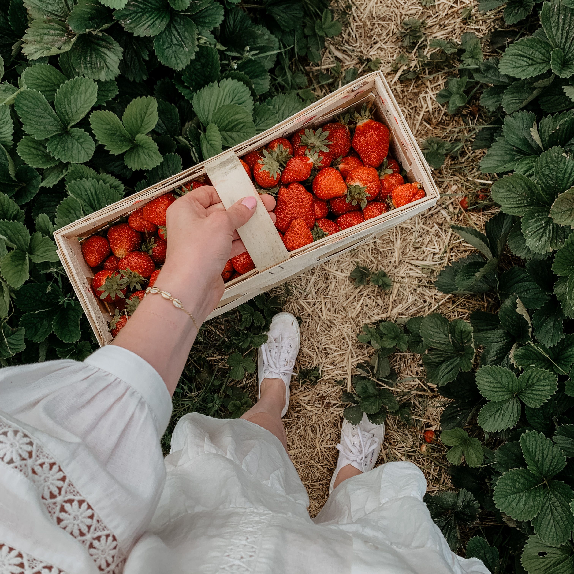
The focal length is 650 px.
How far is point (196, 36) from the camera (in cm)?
65.7
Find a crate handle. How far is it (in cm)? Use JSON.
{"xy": [260, 219], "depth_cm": 61.6}
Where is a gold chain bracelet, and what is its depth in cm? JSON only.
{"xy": [173, 301], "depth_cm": 50.4}
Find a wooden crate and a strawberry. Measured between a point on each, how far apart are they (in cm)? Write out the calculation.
Wooden crate: pixel (255, 238), depth ≈ 61.9 cm
Strawberry: pixel (371, 139), depth ≈ 64.0 cm
Offset in the image plane ≈ 15.1 cm
Depth offset = 64.0 - 61.9 = 2.1 cm
Distance = sqrt(offset in the image plane^2 + depth offset^2) = sqrt(15.1^2 + 2.1^2) = 15.2 cm
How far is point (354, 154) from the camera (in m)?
0.671
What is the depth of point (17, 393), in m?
0.410
